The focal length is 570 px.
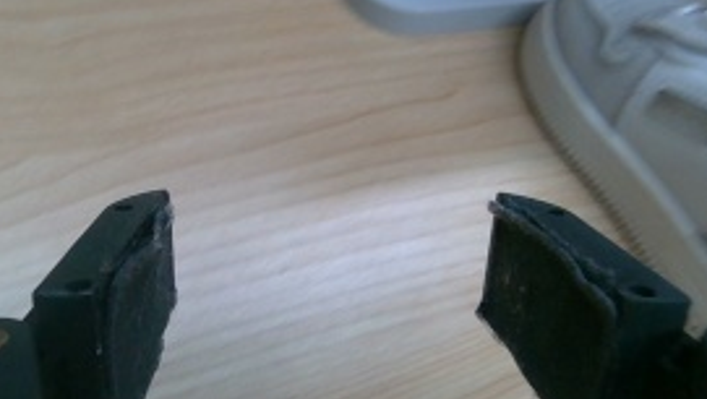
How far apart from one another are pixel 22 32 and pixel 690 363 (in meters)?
0.204

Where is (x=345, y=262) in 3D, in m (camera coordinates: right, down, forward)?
(-0.003, 0.019, 0.170)

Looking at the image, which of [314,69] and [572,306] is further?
[314,69]

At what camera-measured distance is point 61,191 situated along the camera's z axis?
154mm

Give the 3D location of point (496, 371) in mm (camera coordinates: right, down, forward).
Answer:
(39, 48, 164)

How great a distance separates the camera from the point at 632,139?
197mm

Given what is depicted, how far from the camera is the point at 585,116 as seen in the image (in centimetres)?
20.9

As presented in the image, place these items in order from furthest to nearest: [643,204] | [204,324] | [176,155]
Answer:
1. [643,204]
2. [176,155]
3. [204,324]

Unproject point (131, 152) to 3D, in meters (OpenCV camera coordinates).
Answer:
(-0.069, -0.015, 0.168)

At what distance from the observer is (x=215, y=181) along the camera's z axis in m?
0.172

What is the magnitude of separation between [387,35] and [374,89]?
3.4cm

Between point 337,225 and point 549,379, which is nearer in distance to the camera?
point 549,379

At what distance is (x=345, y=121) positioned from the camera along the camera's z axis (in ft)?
0.664

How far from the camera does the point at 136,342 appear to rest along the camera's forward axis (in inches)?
3.08

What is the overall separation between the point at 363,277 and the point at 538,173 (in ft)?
0.280

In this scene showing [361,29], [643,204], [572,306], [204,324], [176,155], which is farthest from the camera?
[361,29]

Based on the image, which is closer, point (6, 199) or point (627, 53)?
point (6, 199)

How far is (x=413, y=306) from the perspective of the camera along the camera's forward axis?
0.552 feet

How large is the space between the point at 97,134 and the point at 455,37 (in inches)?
6.05

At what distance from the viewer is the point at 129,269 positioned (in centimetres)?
7.5

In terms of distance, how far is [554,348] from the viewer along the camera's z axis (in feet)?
0.283

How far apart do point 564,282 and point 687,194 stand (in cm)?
12.0

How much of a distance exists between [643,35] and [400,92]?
0.081 meters
